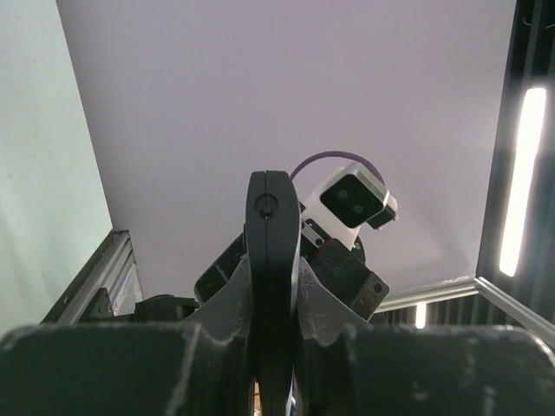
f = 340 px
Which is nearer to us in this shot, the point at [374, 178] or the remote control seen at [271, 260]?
the remote control seen at [271, 260]

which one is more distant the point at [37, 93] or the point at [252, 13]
the point at [252, 13]

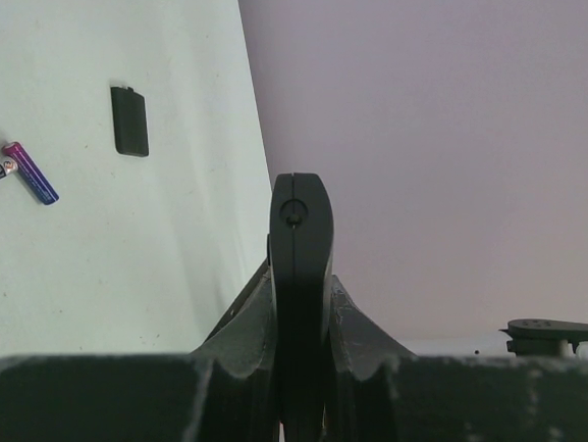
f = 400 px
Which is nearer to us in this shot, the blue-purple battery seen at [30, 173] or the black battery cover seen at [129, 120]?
the blue-purple battery

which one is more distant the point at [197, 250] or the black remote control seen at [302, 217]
the point at [197, 250]

